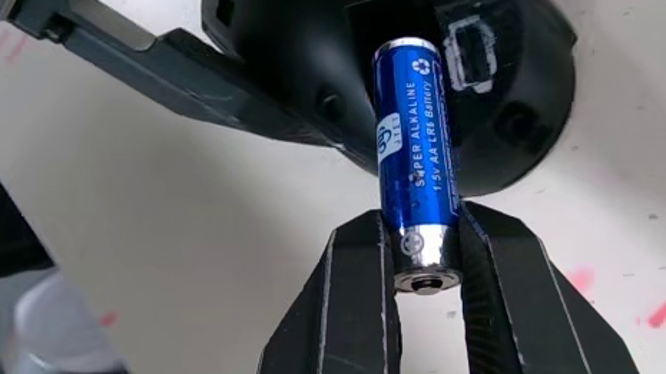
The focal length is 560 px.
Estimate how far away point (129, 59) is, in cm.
12.6
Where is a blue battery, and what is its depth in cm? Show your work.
Position in the image: (416, 144)
Endpoints: (378, 169), (453, 162)
Span in pixels = sqrt((453 - 378)**2 + (169 - 162)**2) = 75 px
Physical span ~ 1.4 cm
Distance from the camera = focal length * physical span / span in pixels = 560 * 1.4 / 75 = 10.5 cm
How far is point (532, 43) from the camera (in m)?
0.121
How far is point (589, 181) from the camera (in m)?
0.130
